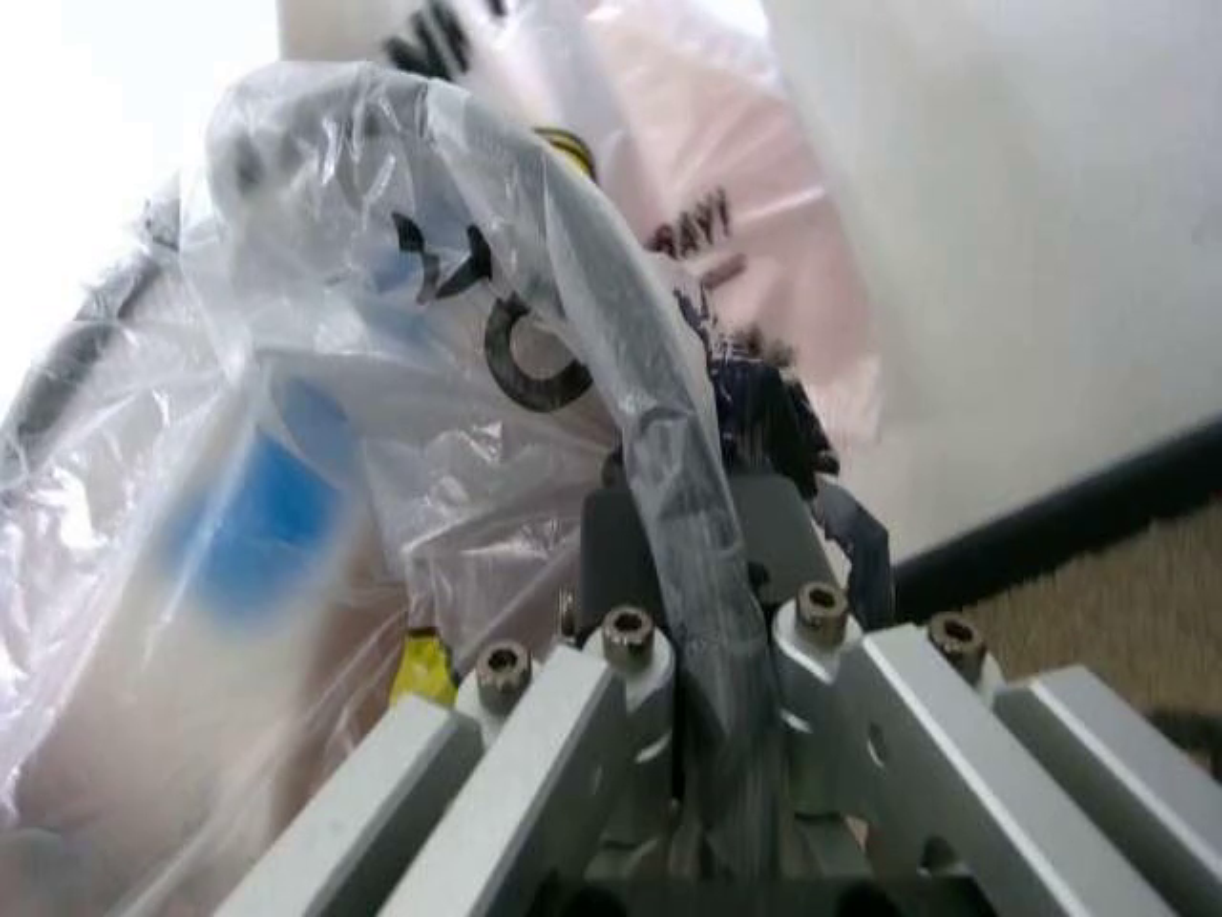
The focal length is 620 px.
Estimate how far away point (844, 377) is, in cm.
32.6
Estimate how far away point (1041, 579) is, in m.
0.439
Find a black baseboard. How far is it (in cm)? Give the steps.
Position in the image: (1169, 478)
Edges: (1050, 495), (1076, 554)
Span in pixels = √((1076 − 1050)² + (554 − 495)²) = 64 px
True span ≈ 4.2 cm
Distance from the camera = focal length × true span ÷ span in pixels = 620 × 4.2 ÷ 64 = 40.7 cm
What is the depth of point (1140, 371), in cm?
37.7
